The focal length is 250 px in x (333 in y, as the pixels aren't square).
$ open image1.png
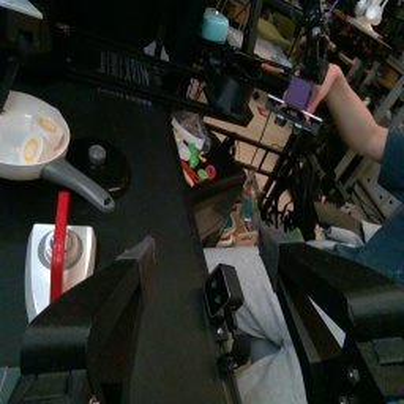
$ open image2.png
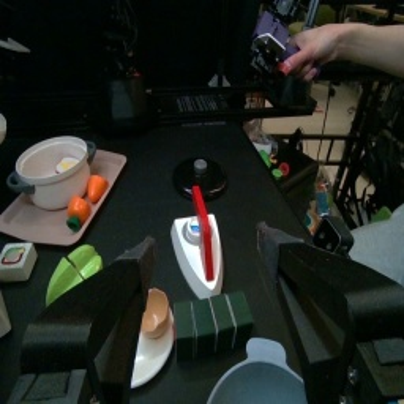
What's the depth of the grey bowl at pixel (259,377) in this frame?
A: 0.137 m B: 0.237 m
B: 0.237 m
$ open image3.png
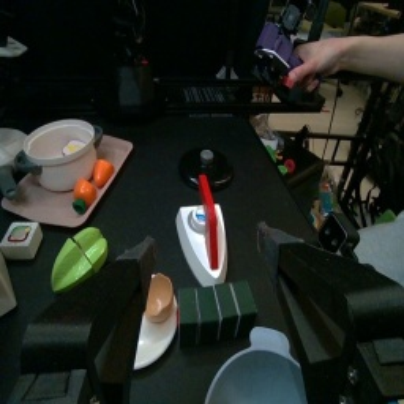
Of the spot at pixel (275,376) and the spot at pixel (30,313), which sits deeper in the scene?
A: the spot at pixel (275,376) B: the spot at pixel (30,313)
B: the spot at pixel (30,313)
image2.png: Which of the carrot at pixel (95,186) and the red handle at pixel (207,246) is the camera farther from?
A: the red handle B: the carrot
B: the carrot
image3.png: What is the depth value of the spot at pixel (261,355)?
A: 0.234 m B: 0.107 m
A: 0.234 m
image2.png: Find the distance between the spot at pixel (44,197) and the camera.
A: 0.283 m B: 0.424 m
B: 0.424 m
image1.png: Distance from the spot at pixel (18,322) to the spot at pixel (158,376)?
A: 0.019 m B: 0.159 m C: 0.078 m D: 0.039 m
B: 0.159 m
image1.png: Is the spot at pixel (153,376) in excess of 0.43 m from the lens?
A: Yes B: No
B: No
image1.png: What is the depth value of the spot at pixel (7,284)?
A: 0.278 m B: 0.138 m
A: 0.278 m
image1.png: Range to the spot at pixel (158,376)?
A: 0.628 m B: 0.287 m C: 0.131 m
B: 0.287 m
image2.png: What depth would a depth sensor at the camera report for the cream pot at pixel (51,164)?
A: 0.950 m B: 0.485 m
B: 0.485 m
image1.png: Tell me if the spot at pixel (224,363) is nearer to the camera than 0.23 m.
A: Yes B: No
B: No
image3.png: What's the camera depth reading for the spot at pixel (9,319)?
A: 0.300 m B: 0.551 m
A: 0.300 m
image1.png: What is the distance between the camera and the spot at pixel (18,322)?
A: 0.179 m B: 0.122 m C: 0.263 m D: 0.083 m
C: 0.263 m
